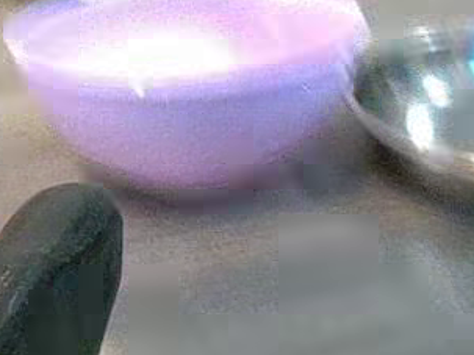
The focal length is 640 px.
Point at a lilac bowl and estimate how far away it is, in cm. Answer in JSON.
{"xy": [186, 86], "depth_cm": 20.8}
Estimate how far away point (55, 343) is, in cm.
7.4
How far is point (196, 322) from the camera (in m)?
0.205
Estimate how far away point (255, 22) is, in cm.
31.6
